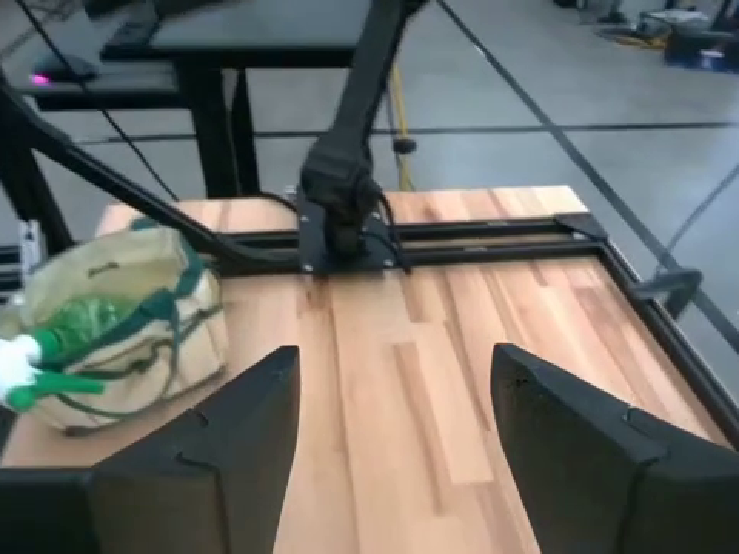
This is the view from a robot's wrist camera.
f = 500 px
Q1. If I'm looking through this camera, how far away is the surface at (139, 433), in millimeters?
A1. 486 millimeters

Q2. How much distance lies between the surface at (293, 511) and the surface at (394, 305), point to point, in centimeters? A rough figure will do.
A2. 28 centimeters

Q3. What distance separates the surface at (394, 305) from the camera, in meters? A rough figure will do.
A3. 0.64 meters

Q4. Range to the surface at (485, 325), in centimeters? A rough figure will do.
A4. 62 centimeters

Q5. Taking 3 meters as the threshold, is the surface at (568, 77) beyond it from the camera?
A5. yep

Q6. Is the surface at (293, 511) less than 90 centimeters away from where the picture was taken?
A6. yep

